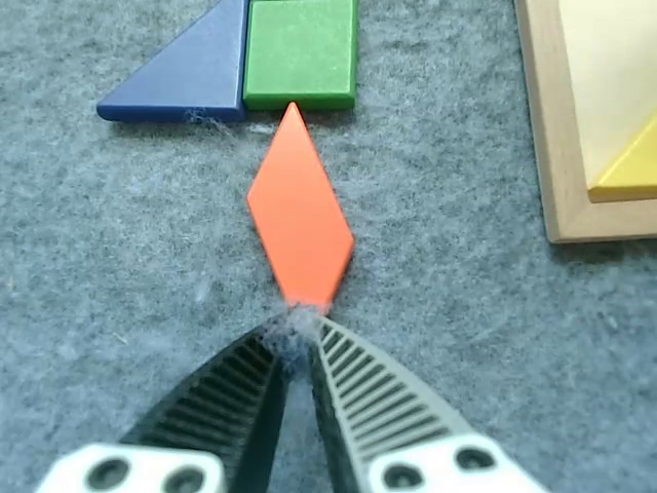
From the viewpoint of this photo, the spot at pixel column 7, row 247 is 14.6 cm away.
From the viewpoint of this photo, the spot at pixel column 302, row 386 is 12.9 cm away.
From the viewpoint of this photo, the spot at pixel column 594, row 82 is 14.2 cm away.
